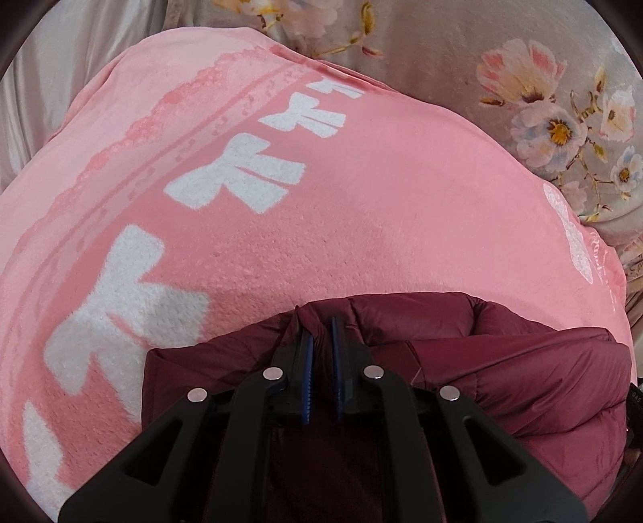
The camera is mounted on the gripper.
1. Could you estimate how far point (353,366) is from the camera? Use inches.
3.3 inches.
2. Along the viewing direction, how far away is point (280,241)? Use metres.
0.156 metres.
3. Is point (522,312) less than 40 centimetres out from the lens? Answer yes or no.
Yes.
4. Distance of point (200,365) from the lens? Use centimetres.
9.4 centimetres.
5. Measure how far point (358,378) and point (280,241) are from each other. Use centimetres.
10.3 centimetres.
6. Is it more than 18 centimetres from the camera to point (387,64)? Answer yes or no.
Yes.
